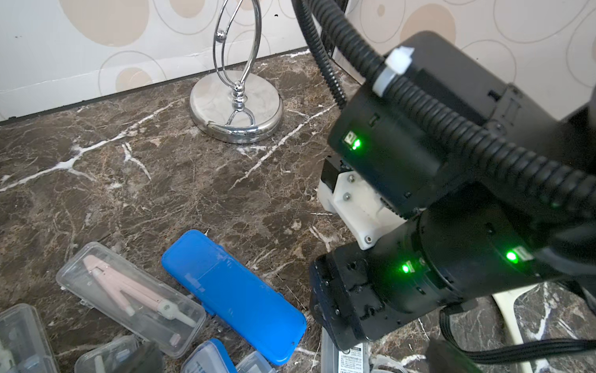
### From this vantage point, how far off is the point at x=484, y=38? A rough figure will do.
approx. 44 centimeters

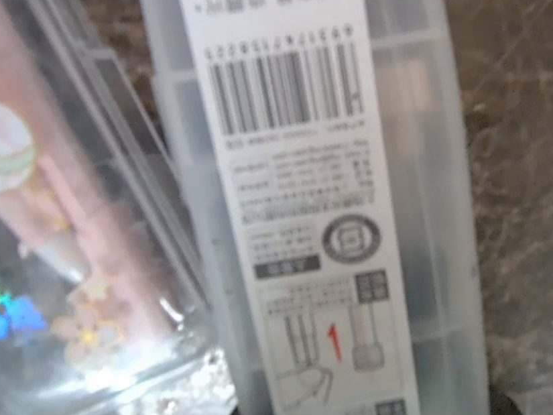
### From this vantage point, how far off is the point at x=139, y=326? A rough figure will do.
approx. 9 centimeters

